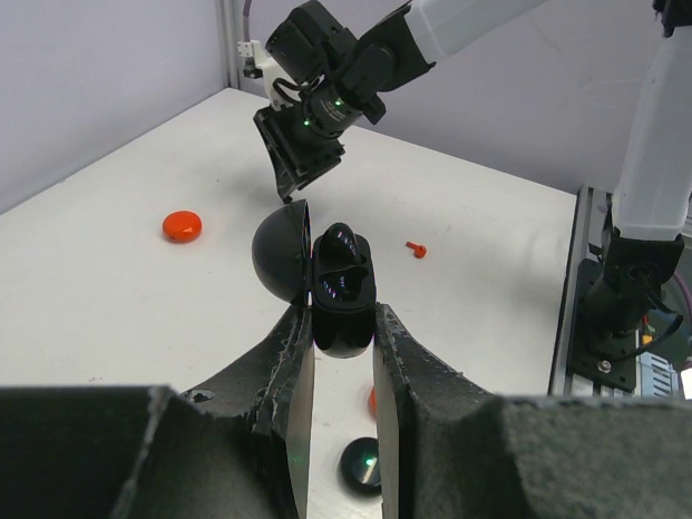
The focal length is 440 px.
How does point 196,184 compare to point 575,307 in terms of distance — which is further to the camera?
point 196,184

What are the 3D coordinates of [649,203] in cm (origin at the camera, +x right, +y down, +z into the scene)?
(28.7, -5.3, 41.0)

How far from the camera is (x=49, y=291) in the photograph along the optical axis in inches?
19.25

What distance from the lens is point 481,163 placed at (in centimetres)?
80.9

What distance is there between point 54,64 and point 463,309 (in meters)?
0.632

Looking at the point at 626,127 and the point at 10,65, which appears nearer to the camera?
the point at 10,65

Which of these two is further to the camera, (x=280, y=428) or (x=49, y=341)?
(x=49, y=341)

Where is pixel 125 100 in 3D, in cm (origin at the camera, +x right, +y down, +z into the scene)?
(-36.3, -26.1, 71.3)

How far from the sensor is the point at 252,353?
99mm

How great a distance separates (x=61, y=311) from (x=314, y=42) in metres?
0.392

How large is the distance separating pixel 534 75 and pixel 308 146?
0.410 meters

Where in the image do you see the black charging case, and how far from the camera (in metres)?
(342,282), 0.135 metres

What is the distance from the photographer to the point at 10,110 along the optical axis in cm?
55.9

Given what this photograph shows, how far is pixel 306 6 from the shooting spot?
421 mm

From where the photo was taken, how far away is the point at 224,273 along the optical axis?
0.532m

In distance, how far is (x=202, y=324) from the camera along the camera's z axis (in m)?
0.476

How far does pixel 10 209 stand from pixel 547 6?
801 mm

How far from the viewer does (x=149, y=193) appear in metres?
0.631
